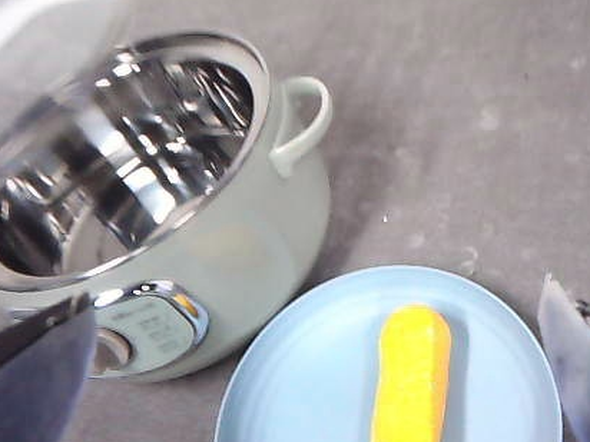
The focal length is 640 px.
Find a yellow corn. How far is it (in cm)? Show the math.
Location: (416, 341)
Opposite edges: (374, 415), (442, 420)
Size in the image = √((442 - 374)² + (420 - 415)²) = 68 px
Physical size ≈ 3.6 cm
Depth = focal length × physical size / size in the image = 640 × 3.6 / 68 = 33.9 cm
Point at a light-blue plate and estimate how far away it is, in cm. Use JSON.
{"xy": [298, 401], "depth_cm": 40.4}
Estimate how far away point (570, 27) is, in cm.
56.0
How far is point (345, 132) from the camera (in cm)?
56.9
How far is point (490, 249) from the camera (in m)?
0.438
